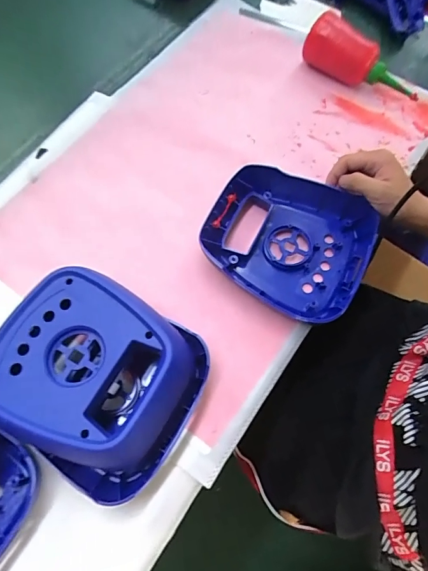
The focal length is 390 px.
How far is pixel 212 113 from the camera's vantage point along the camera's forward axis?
54.9 cm

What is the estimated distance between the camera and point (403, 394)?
0.488 m

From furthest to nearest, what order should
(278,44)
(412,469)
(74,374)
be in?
(278,44) → (412,469) → (74,374)

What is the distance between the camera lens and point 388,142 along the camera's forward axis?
1.779 feet

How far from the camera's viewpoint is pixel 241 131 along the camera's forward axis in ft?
1.776

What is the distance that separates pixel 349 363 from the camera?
0.537 metres

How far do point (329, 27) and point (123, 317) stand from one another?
1.620 ft

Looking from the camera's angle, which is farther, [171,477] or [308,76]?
[308,76]

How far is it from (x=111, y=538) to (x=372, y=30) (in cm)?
80.3

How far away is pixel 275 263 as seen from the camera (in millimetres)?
452

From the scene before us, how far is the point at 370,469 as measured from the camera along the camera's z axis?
1.532 ft

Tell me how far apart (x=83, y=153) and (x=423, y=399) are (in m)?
0.514

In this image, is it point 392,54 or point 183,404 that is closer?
point 183,404

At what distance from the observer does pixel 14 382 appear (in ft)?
1.128

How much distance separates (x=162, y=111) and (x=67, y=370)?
363mm

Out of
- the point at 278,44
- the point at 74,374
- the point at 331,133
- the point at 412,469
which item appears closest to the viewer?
the point at 74,374

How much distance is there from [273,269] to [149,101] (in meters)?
0.291

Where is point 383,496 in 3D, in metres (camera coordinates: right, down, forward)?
(0.196, 0.245, 0.455)

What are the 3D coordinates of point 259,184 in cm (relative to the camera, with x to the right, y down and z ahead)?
(5.5, -12.1, 47.1)

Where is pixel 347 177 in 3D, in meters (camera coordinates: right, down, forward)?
(0.155, -0.125, 0.455)

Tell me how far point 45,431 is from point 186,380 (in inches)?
5.06

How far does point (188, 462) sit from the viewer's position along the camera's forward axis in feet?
1.242
